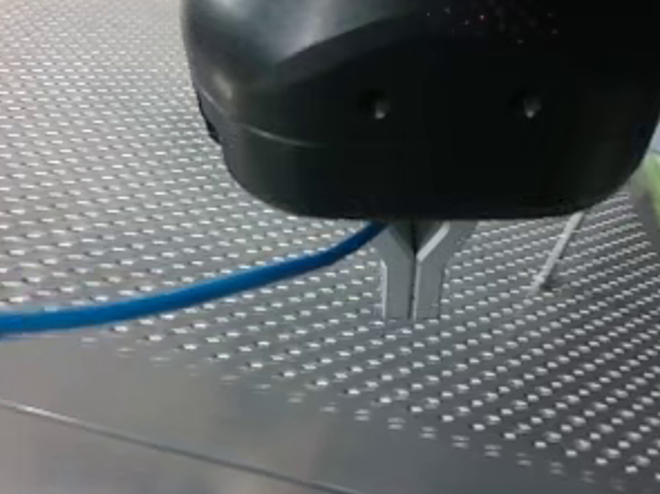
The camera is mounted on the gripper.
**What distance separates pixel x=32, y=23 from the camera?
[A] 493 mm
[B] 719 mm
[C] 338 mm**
B

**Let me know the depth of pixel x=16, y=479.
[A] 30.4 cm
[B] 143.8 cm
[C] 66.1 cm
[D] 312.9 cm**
A

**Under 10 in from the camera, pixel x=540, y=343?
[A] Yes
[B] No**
B

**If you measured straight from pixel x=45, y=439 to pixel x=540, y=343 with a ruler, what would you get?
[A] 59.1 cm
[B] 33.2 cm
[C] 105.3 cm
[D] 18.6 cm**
B

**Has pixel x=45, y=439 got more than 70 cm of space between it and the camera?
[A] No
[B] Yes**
A

